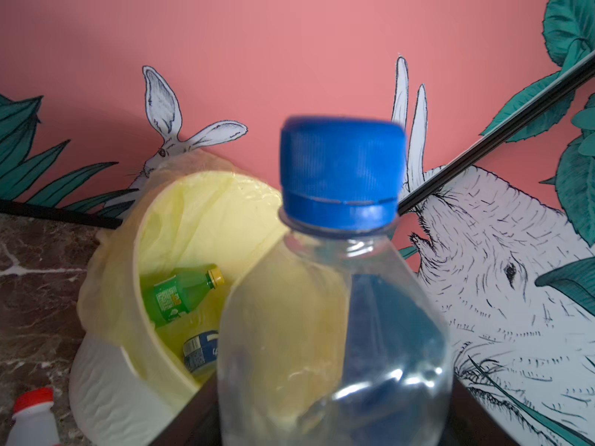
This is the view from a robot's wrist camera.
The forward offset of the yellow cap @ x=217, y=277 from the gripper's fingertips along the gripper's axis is 28 cm.
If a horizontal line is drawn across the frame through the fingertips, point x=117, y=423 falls below it.
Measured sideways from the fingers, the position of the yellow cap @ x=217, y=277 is 19 cm to the left.
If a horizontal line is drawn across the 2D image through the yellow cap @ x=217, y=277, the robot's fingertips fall below it.
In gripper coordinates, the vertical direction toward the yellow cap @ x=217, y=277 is down.
